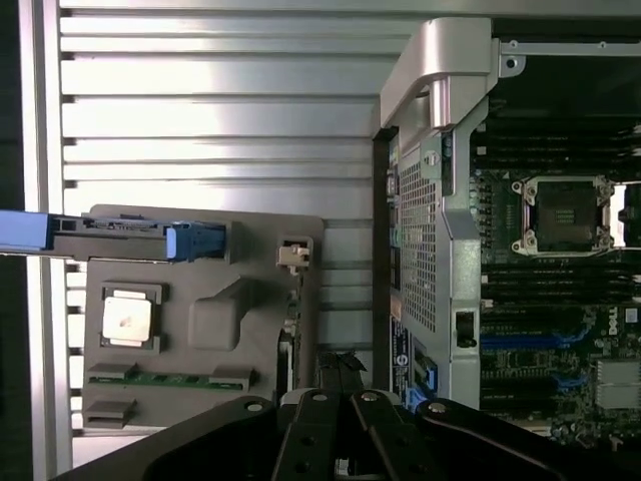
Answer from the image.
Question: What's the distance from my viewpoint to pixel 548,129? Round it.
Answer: Its depth is about 36 centimeters.

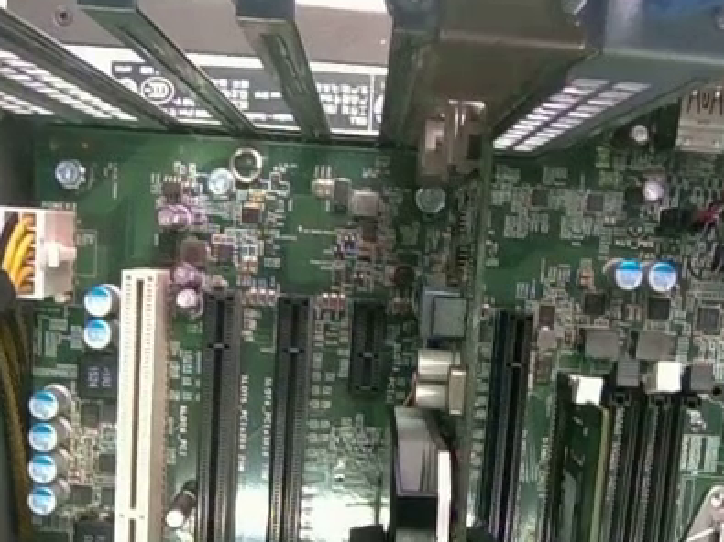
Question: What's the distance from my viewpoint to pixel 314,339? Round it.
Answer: Its depth is about 20 centimeters.

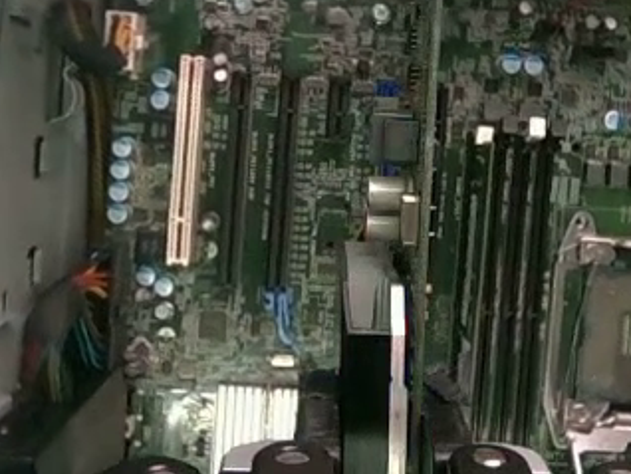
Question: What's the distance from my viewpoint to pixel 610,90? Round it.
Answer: Its depth is about 33 centimeters.

